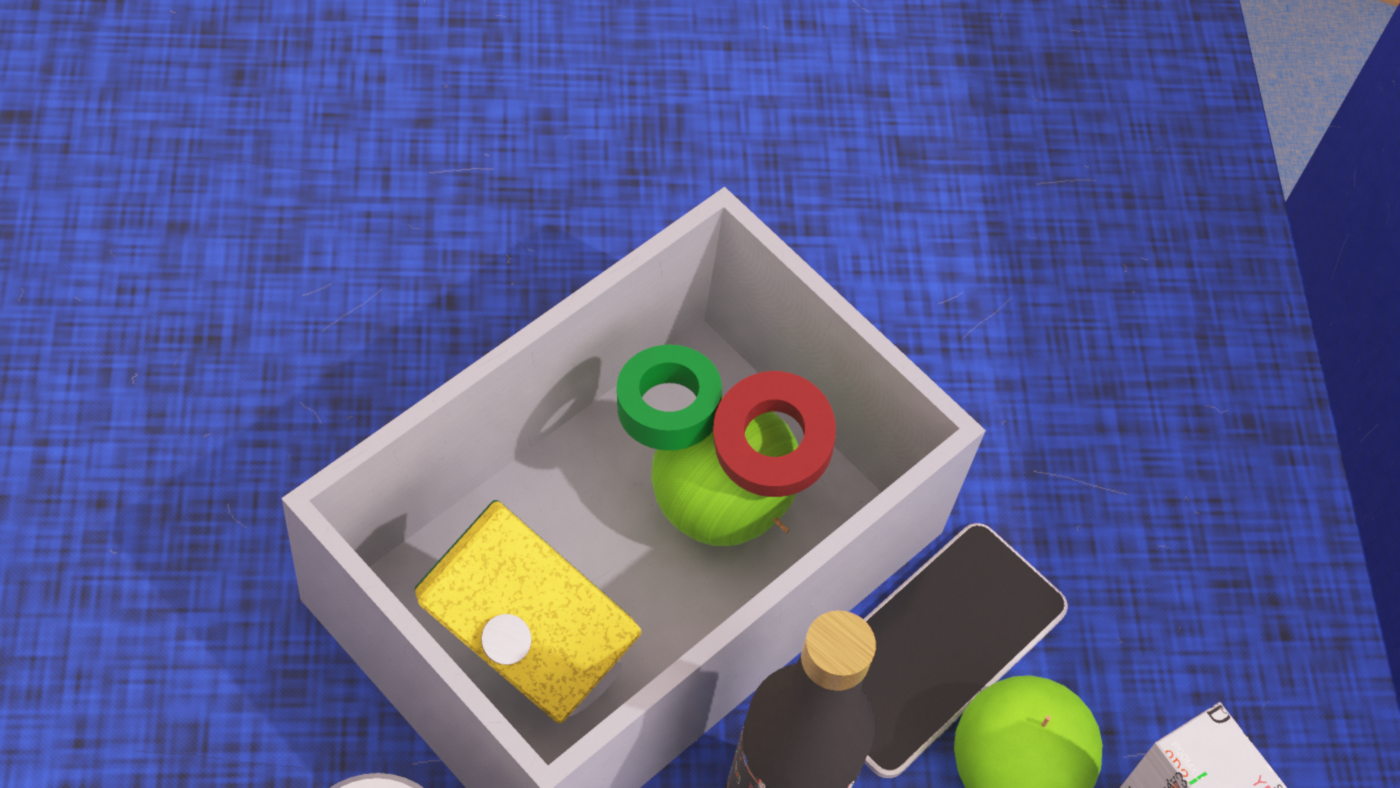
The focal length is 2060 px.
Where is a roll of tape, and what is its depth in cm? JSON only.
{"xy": [663, 423], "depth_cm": 107.6}
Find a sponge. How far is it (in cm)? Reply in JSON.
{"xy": [536, 595], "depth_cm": 103.1}
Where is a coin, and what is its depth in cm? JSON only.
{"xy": [506, 639], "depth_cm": 102.5}
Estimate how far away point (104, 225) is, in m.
1.23
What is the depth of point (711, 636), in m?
1.00
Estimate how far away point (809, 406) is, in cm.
107.8
